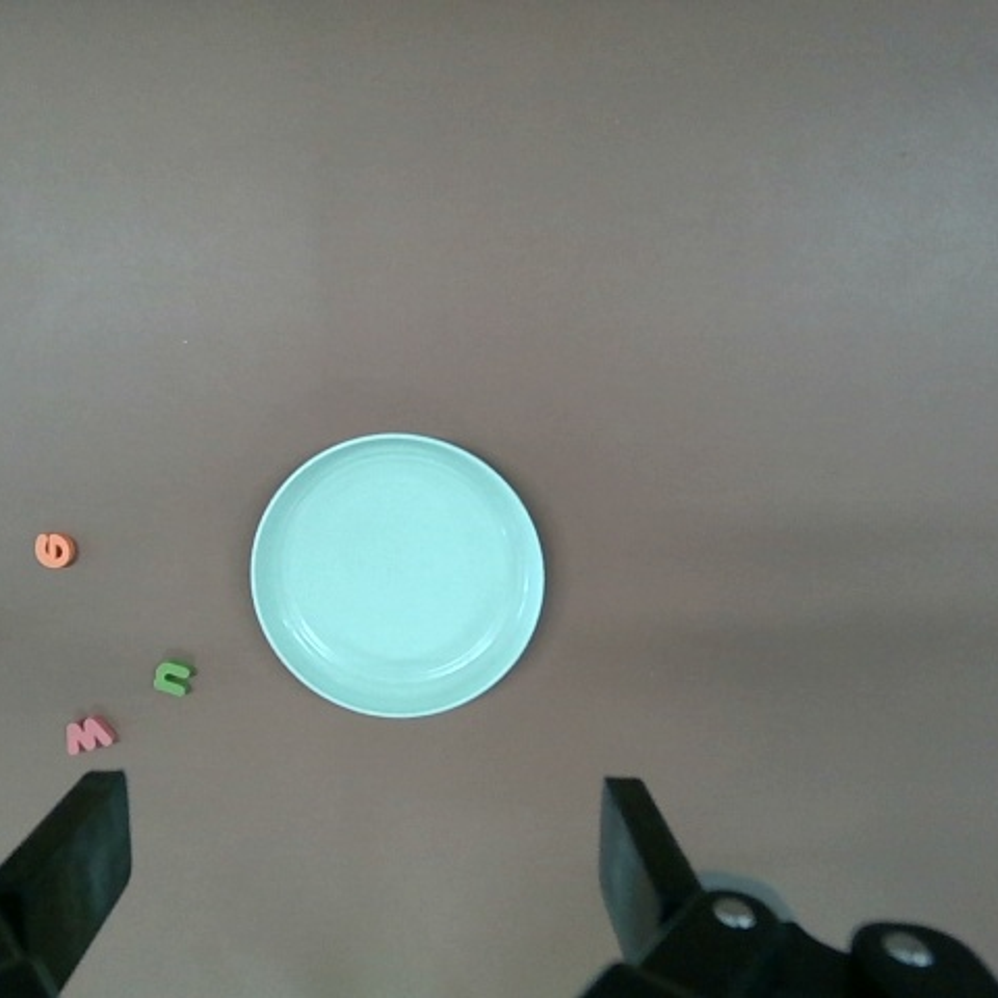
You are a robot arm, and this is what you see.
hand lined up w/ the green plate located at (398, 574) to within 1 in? no
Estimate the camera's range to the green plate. From the lens, the green plate is about 22.2 in away.
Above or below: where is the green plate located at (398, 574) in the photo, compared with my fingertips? In the photo, the green plate located at (398, 574) is above the fingertips.
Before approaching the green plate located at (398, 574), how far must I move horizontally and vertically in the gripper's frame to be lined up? Aligning the claw with the green plate located at (398, 574) in the gripper's frame takes 0.2 in to the left and 1.5 in down.
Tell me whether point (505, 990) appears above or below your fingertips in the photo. Point (505, 990) appears below the fingertips in the photo.
